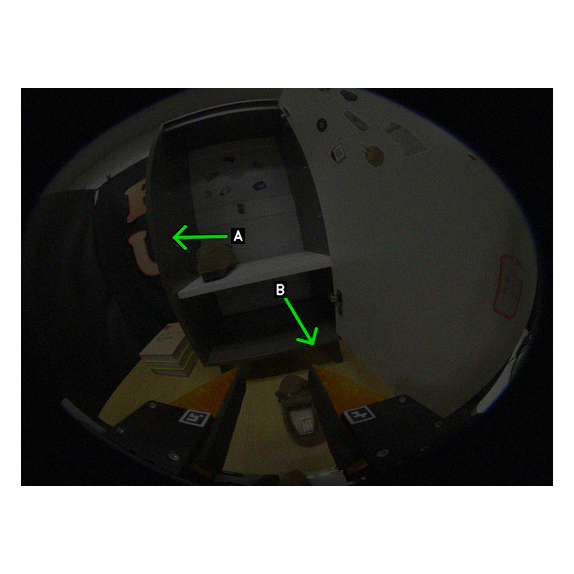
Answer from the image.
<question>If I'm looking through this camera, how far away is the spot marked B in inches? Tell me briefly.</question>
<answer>Approximately 14.1 inches.</answer>
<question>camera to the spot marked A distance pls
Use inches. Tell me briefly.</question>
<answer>Estimated at 13.3 inches.</answer>
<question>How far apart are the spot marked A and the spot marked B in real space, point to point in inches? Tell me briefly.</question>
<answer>Estimated: 15.9 inches.</answer>
